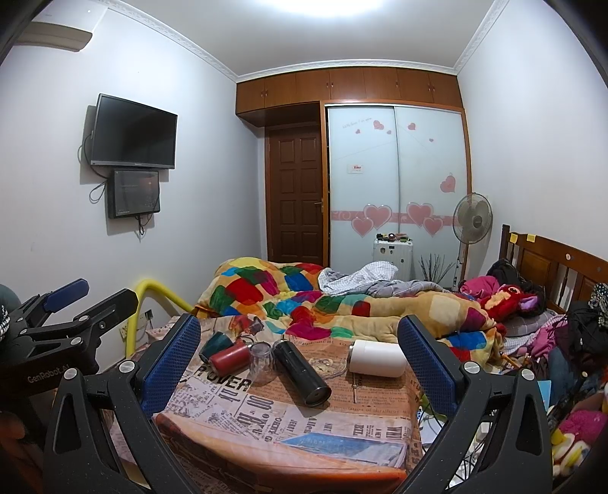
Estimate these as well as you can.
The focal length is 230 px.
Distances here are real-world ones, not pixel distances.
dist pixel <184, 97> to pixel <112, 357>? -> 6.8 feet
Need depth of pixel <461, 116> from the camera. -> 5.6 feet
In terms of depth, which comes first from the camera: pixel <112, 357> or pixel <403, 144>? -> pixel <112, 357>
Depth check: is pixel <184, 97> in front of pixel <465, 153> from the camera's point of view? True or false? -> true
